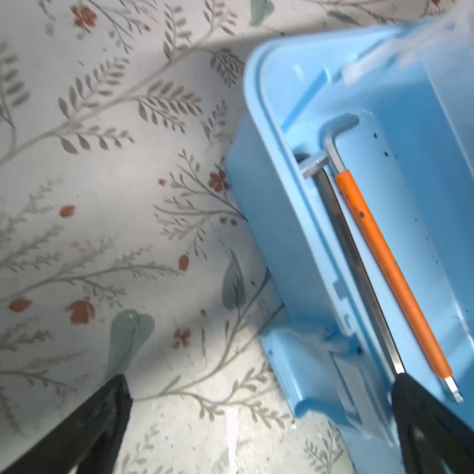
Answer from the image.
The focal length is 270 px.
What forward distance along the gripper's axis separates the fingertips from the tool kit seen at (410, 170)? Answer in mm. Looks like 146 millimeters.
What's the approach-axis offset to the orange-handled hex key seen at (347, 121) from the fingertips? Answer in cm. About 15.2 centimeters, forward only.
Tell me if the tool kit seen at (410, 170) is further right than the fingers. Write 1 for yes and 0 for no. 1
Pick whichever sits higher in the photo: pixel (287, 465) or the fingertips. In the photo, the fingertips appear higher than pixel (287, 465).
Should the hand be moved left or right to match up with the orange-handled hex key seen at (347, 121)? I'm going with right.
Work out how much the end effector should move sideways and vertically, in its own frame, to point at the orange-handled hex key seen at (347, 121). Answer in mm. Move 68 millimeters to the right and 71 millimeters up.
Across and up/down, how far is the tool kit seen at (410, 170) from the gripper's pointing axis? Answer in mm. The in-plane displacement from the gripper axis to the tool kit seen at (410, 170) amounts to 121 millimeters to the right and 38 millimeters up.
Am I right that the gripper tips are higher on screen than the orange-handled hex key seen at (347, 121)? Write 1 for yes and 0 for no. 0.
